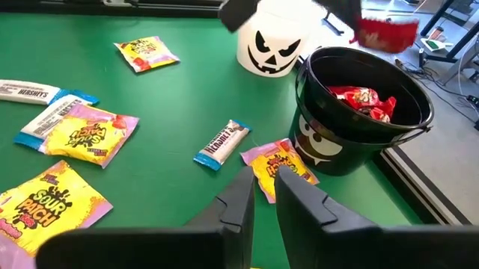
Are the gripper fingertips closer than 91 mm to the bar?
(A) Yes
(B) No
B
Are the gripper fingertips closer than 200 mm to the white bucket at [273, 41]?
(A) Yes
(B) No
B
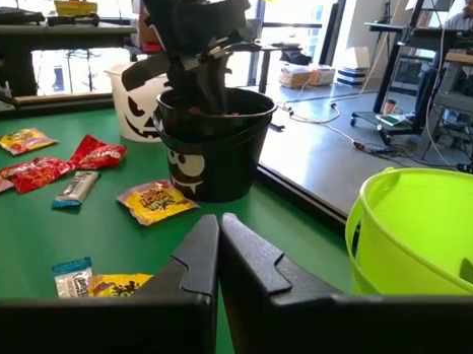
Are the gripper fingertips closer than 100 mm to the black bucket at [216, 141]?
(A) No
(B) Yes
A
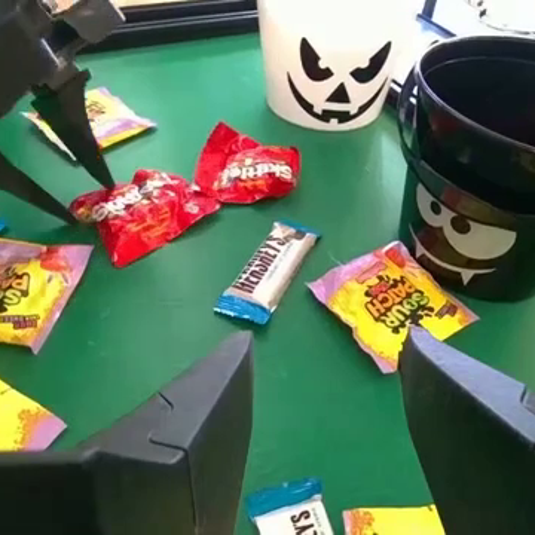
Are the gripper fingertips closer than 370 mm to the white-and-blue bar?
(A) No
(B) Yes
B
